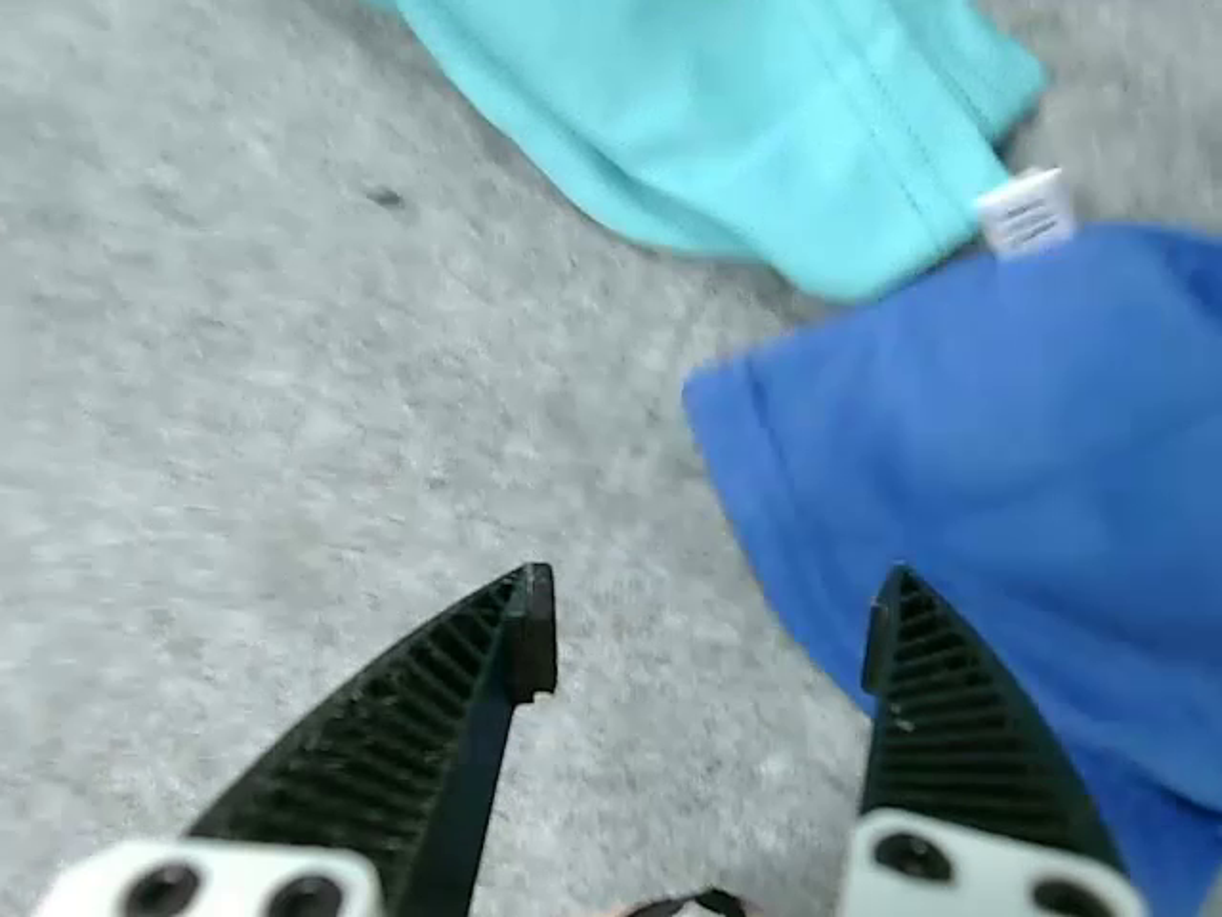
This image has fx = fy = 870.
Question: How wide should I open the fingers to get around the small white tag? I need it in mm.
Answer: 18 millimeters

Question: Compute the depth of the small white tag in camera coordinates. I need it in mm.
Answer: 180 millimeters

